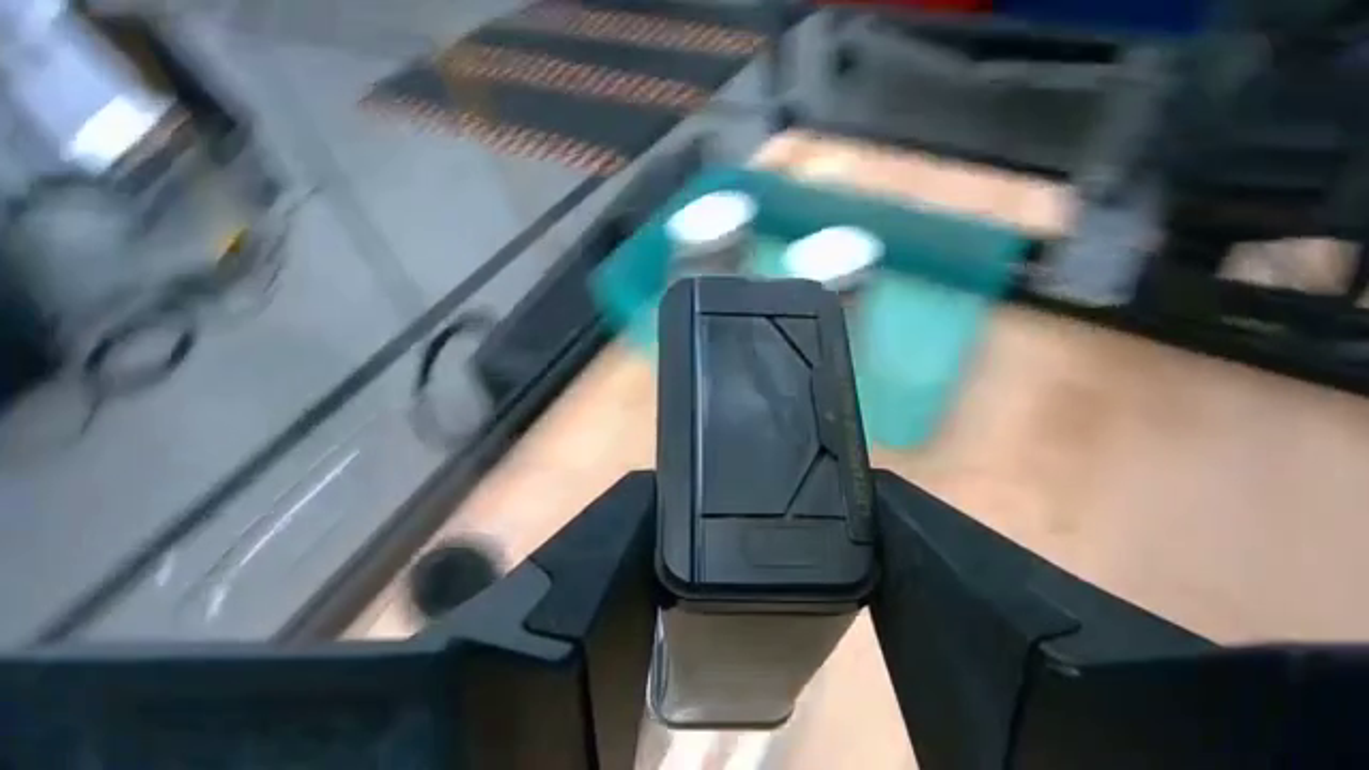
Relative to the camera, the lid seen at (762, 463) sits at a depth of 4 inches.
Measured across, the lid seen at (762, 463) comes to 1 inch.
